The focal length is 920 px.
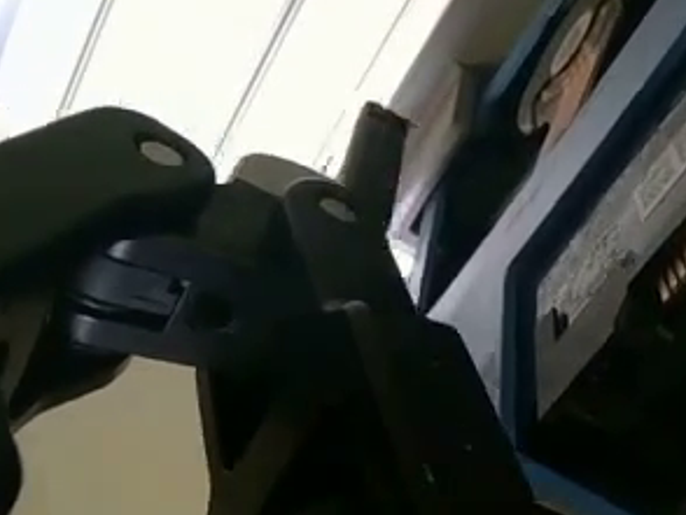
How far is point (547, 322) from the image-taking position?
0.340ft

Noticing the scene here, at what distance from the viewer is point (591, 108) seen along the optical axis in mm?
125

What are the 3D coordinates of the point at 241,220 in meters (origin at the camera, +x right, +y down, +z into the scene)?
(-0.011, -0.004, 0.109)

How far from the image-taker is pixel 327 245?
4.00 inches

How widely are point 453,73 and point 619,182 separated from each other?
12.6 centimetres

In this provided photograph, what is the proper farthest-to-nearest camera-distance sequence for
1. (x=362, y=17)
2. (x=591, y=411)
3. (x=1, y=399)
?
(x=362, y=17)
(x=591, y=411)
(x=1, y=399)

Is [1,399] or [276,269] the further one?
[276,269]

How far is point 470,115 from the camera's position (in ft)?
0.68

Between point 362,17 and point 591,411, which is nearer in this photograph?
point 591,411

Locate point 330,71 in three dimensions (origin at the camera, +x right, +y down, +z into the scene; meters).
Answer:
(-0.003, -0.047, 0.239)

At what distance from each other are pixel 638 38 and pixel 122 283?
7.3cm

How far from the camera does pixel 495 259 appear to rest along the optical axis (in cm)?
12.9

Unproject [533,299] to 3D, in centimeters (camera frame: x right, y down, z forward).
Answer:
(2.4, 0.5, 11.1)

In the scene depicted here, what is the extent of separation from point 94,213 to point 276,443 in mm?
28

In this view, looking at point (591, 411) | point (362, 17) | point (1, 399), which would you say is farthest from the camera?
point (362, 17)

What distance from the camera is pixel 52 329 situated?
0.323ft

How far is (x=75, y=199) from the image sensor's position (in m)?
0.09

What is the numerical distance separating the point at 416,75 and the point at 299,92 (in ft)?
0.10

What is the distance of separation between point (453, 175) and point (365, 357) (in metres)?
0.12

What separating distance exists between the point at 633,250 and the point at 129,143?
0.05 metres

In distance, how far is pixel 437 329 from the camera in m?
0.10

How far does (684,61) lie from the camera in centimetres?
10.4

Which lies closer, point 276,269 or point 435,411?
point 435,411
